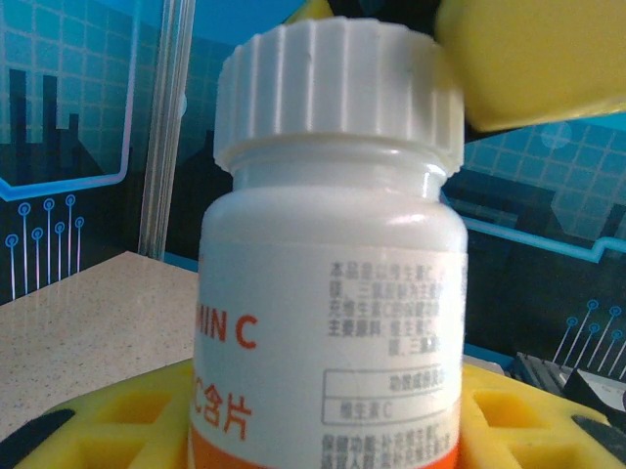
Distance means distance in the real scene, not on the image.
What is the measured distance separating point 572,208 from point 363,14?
632 millimetres

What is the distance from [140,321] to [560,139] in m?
0.688

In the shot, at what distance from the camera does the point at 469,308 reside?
68.1cm

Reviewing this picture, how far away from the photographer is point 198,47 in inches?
26.43

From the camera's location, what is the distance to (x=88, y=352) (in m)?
0.449

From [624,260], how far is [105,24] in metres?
0.874

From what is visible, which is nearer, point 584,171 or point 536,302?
point 584,171

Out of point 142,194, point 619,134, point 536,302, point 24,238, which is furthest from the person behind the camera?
point 142,194

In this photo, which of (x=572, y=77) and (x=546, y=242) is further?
(x=546, y=242)

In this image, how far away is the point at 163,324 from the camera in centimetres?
53.5

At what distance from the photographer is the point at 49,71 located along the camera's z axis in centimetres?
47.4

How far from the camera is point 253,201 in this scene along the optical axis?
2.00 inches

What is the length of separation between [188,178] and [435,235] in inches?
29.11

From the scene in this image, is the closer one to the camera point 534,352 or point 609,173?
point 609,173

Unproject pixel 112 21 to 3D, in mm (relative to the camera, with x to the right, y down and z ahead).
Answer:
(-289, -307, 545)

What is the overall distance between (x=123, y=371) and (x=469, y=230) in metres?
0.556

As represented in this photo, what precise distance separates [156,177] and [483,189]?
588mm

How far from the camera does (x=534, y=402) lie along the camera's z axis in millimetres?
63

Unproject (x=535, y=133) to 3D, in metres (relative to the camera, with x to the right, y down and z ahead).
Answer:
(0.351, -0.159, 0.595)

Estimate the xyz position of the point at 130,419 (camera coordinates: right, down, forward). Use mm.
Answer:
(-31, 31, 63)

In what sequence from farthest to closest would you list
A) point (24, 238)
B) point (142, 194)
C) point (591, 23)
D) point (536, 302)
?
point (142, 194) → point (536, 302) → point (24, 238) → point (591, 23)

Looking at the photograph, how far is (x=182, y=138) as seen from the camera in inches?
28.25

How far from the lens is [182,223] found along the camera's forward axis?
762 millimetres
